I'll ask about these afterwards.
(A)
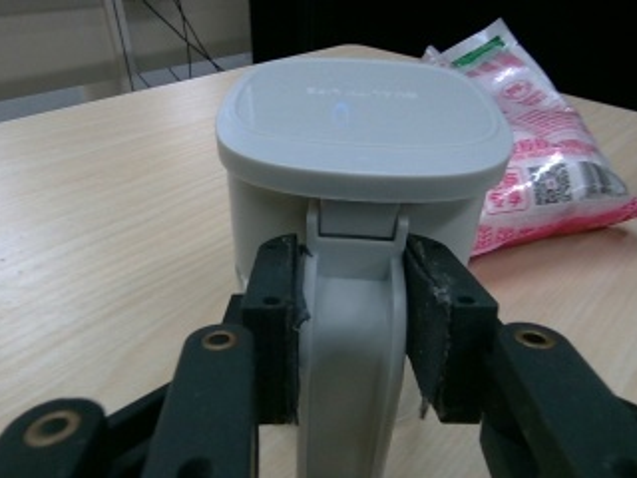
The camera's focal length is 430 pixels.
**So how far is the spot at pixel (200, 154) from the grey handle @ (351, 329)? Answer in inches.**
12 inches

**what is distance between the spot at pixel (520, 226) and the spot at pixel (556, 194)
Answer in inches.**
1 inch

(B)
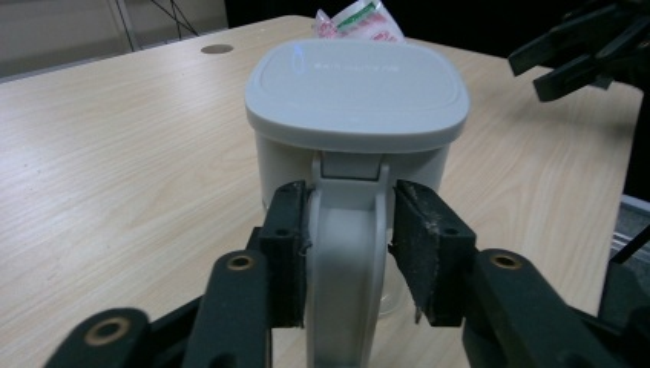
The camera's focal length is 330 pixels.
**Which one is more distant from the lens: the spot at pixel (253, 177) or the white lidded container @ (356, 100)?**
the spot at pixel (253, 177)

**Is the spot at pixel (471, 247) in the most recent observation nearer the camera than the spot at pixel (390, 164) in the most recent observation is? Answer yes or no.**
yes

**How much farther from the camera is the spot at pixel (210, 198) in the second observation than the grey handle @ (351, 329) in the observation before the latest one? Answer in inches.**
6 inches

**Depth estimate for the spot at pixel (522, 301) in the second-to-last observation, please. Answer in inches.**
9 inches

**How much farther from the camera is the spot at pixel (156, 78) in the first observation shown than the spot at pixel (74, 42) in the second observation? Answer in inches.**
10 inches

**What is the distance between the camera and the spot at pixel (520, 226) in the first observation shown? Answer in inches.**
9 inches

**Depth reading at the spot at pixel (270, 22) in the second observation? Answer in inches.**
25 inches

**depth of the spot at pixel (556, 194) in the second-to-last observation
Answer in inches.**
9 inches

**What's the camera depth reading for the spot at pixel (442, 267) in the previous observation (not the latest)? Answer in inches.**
3 inches

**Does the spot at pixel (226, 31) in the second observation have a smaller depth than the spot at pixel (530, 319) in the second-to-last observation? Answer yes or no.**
no

